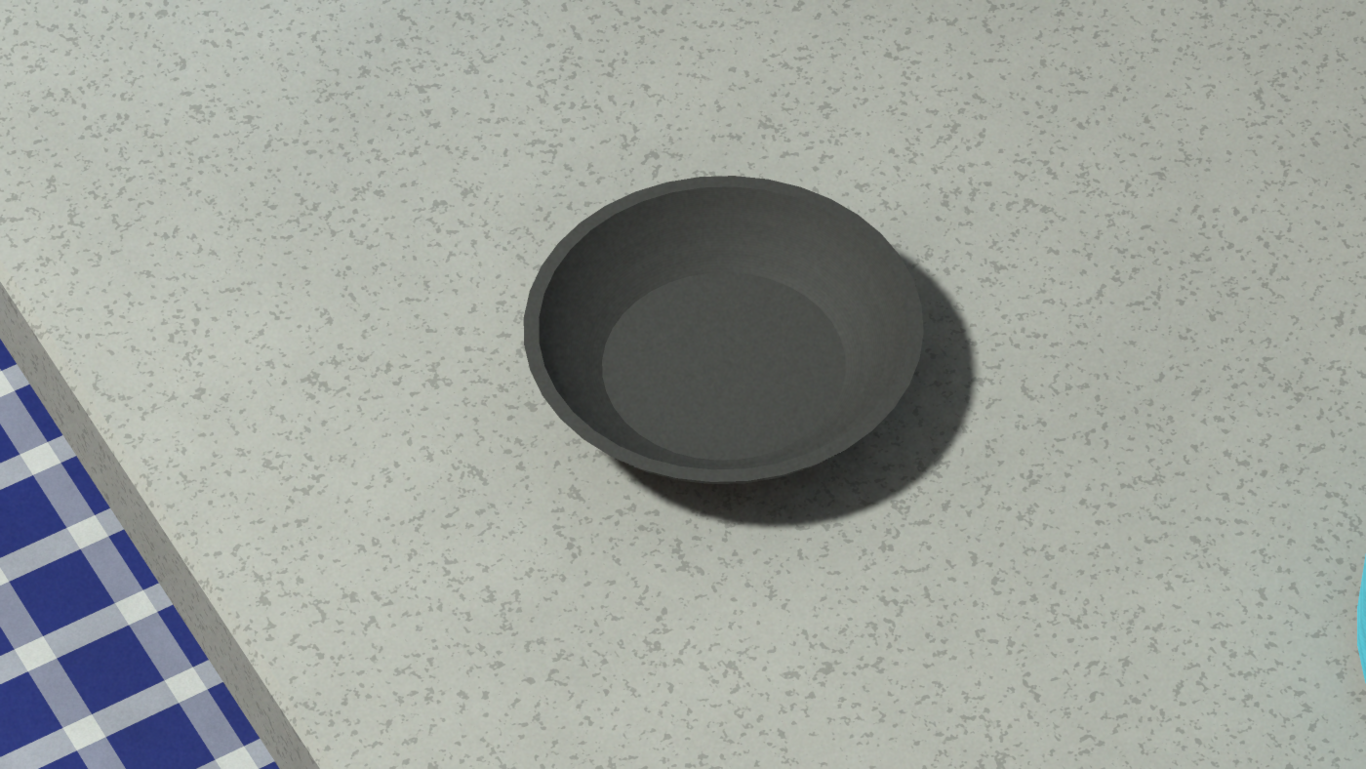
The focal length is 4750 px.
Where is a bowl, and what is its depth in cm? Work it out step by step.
Pixel: (723, 329)
Endpoints: (524, 329), (923, 329)
Apparent span = 923 - 524 = 399 px
True span ≈ 7.8 cm
Depth = focal length · true span / apparent span = 4750 · 7.8 / 399 = 92.9 cm
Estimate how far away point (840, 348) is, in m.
0.946
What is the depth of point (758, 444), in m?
0.931
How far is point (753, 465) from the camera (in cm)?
92.3
